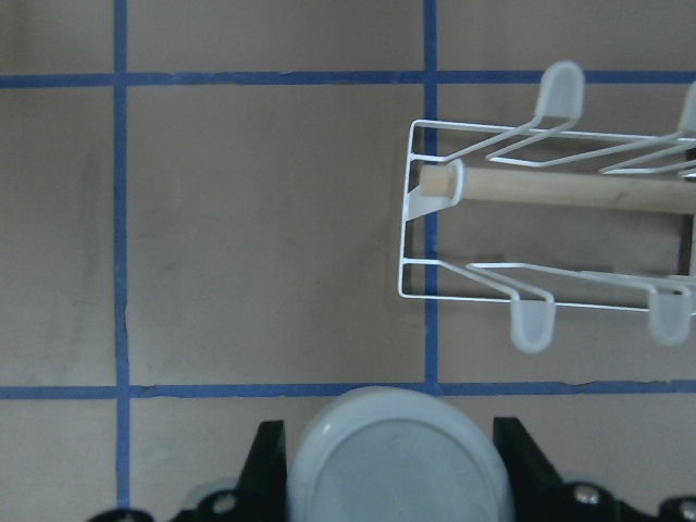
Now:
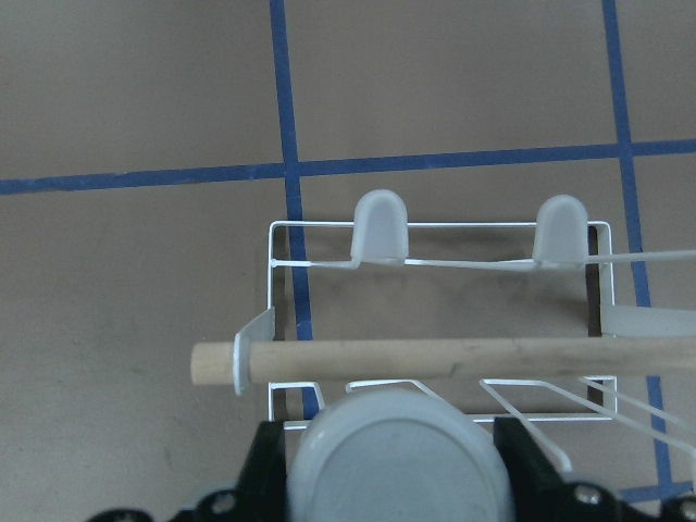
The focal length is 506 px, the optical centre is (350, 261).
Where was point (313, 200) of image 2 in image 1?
[448, 106]
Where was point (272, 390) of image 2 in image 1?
[402, 266]
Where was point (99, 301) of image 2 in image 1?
[262, 180]
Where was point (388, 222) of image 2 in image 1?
[568, 88]
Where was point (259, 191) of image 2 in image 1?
[401, 95]
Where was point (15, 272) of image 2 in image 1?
[195, 151]
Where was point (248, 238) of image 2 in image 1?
[389, 135]
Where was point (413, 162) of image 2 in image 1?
[539, 77]
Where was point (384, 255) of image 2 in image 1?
[560, 115]
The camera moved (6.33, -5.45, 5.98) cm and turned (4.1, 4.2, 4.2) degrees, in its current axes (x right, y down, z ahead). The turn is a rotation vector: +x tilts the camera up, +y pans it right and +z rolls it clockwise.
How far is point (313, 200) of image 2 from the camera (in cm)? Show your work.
Match in image 1: (448, 106)
Lens distortion: small
Corrected for the turn = (448, 106) rotated by (-4.1, -4.2, -4.2) degrees = (399, 141)
Disparity in x = 399 − 313 = 86 px
Pixels from centre = 399 − 350 = 49 px
Depth = (focal length × move right − pixels from centre × move ahead) / disparity = (506 × 6.33 − 49 × 5.98) / 86 = (3202.98 − 293.02) / 86 = 2909.96 / 86 = 33.8 cm
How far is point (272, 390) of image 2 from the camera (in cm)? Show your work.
Match in image 1: (402, 266)
Lens distortion: small
Corrected for the turn = (402, 266) rotated by (-4.1, -4.2, -4.2) degrees = (366, 300)
Disparity in x = 366 − 272 = 94 px
Pixels from centre = 366 − 350 = 16 px
Depth = (focal length × move right − pixels from centre × move ahead) / disparity = (506 × 6.33 − 16 × 5.98) / 94 = (3202.98 − 95.68) / 94 = 3107.3 / 94 = 33.1 cm
